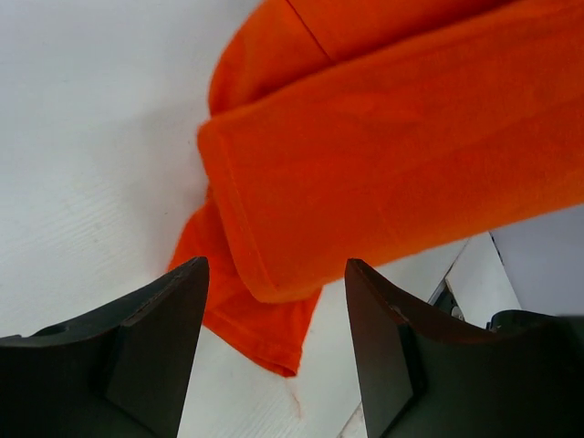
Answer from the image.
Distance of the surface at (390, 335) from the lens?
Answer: 8.3 centimeters
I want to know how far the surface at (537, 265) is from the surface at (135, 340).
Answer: 69.0 centimeters
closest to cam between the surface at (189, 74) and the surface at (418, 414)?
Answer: The surface at (418, 414)
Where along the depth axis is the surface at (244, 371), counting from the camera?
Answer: 27.4 centimeters
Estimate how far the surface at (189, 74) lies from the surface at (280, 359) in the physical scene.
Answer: 24.8 centimeters
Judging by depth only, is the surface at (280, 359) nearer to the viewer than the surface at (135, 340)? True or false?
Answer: False
